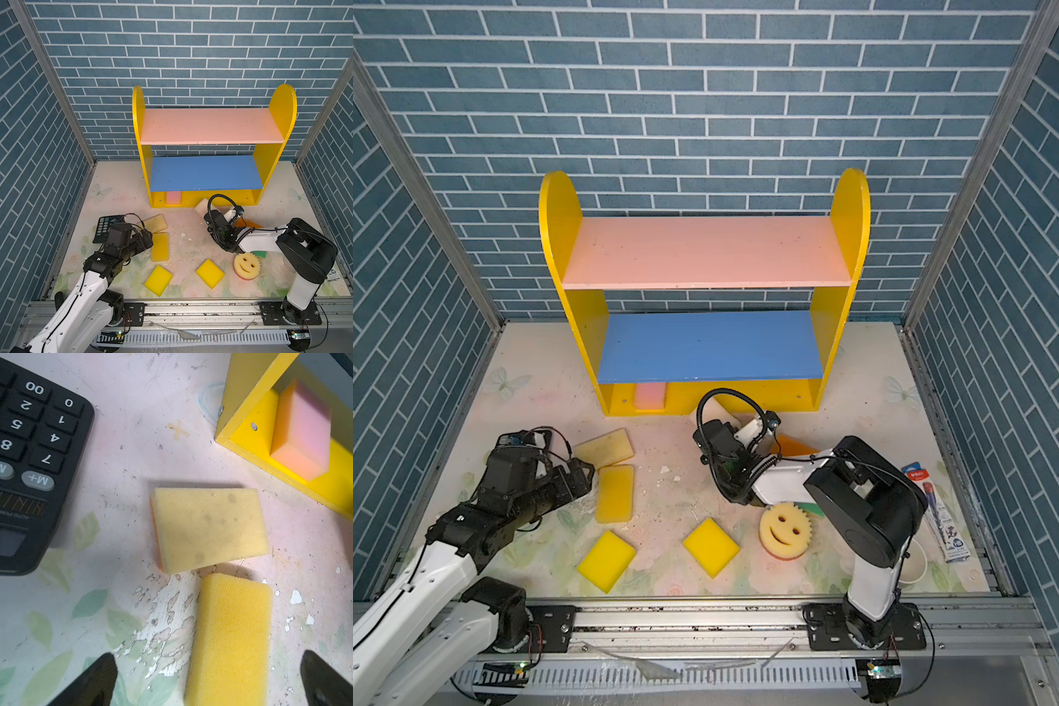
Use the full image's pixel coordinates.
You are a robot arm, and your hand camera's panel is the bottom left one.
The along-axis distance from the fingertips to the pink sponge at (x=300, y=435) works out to 20 centimeters.
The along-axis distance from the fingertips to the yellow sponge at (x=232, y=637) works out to 6 centimeters.
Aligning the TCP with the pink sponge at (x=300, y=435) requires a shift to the right.
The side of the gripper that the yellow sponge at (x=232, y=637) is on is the right.
